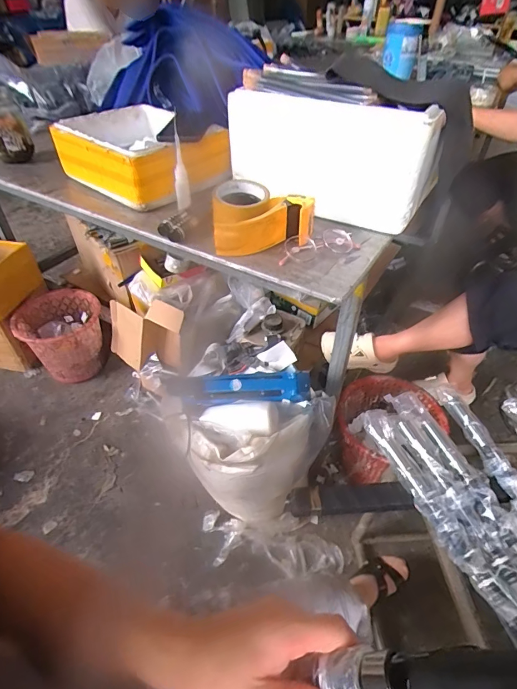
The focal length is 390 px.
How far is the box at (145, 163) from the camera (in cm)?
77.9
